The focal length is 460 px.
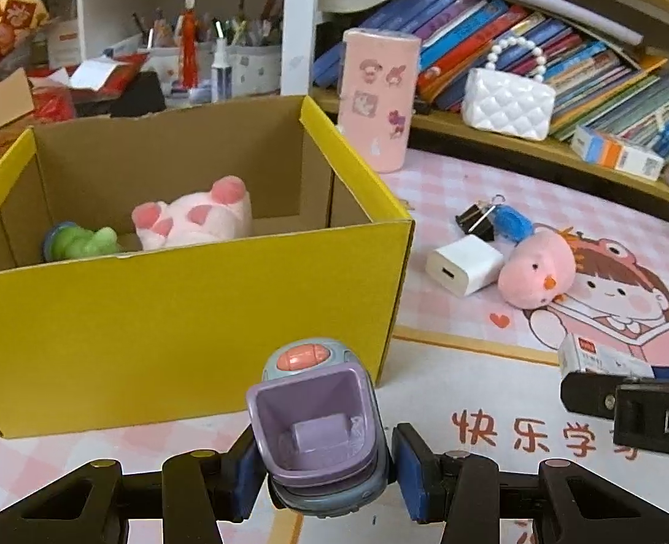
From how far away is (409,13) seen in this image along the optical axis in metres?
0.58

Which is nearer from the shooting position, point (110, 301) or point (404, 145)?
point (110, 301)

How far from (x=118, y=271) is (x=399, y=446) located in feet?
0.41

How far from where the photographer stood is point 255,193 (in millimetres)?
396

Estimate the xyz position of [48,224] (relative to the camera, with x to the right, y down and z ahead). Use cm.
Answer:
(-24.0, -4.6, 33.3)

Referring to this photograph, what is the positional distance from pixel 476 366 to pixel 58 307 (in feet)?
0.83

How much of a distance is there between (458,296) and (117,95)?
535mm

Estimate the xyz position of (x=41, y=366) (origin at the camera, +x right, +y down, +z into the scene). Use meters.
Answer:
(-0.142, 0.042, 0.186)

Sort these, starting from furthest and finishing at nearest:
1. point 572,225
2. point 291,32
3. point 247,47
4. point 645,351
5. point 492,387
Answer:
point 247,47 → point 291,32 → point 572,225 → point 645,351 → point 492,387

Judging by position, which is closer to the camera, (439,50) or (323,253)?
(323,253)

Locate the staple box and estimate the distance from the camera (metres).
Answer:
(601, 356), 0.196 metres

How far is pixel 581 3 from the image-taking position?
0.54m

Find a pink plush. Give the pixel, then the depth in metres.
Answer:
(193, 213), 0.281 metres

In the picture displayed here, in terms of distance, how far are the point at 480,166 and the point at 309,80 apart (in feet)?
0.84

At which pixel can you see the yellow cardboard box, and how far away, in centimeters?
(159, 317), 19.1 centimeters

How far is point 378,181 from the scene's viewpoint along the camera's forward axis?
23.1cm

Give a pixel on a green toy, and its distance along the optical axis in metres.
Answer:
(79,242), 0.298 metres

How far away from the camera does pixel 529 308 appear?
0.34 m

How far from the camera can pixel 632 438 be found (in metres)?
0.12

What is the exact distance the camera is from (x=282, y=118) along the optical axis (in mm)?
362

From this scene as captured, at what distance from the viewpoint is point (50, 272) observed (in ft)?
0.53
